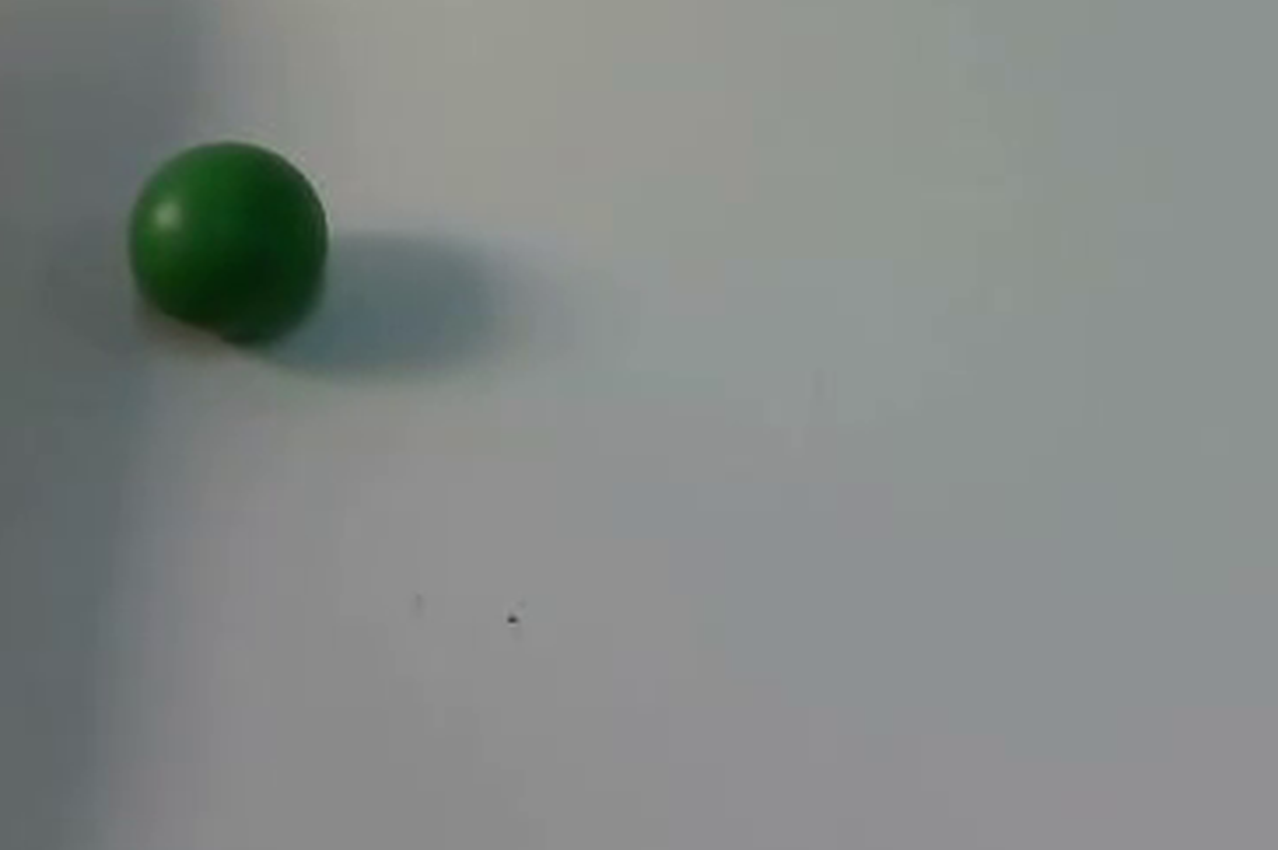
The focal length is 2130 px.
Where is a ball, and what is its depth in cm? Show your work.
Pixel: (229, 243)
Edge pixels: (127, 246), (327, 246)
Span in pixels = 327 - 127 = 200 px
Real span ≈ 4.2 cm
Distance from the camera = focal length × real span / span in pixels = 2130 × 4.2 / 200 = 44.7 cm
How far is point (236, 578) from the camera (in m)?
0.45
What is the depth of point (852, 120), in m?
0.54
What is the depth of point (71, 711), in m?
0.43
